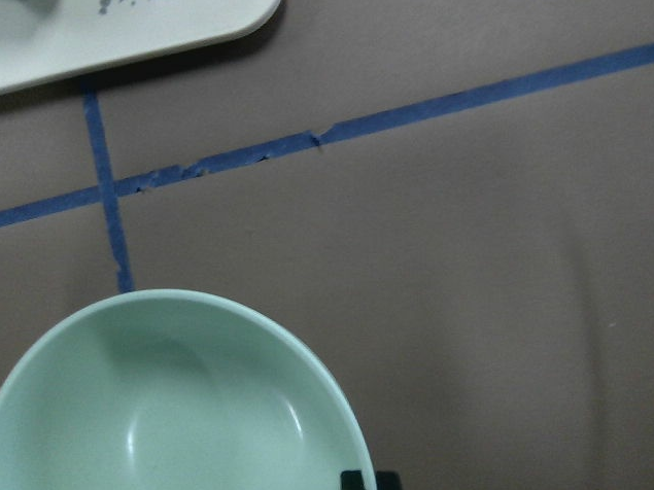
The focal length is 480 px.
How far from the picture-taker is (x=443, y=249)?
0.803 ft

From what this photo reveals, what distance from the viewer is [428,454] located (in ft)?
0.801

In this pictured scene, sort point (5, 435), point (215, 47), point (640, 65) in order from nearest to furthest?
point (5, 435) < point (640, 65) < point (215, 47)

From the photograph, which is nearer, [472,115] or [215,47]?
[472,115]

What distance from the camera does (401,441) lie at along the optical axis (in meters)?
0.247

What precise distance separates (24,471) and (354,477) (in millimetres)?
125

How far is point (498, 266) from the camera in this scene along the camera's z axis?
0.787 ft

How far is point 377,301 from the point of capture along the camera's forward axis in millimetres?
250

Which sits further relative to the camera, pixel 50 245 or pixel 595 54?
pixel 50 245

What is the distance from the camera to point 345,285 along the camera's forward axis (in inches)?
9.96

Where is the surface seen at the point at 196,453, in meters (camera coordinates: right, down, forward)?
(-0.053, 0.085, 0.193)

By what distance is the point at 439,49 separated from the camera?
9.70 inches

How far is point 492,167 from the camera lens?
0.791 ft

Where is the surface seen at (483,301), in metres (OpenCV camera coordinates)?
(0.079, 0.028, 0.241)

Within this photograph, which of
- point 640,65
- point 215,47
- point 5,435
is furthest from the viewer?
point 215,47

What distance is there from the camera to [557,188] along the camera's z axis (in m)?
0.236

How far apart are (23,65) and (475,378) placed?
312 mm

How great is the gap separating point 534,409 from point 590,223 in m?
0.096

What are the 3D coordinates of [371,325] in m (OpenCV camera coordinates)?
(0.023, 0.043, 0.250)

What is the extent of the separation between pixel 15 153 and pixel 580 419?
34.7cm

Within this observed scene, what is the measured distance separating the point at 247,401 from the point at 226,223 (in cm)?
10.7

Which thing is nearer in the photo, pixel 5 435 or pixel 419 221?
pixel 5 435

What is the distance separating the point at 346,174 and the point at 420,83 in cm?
6.0
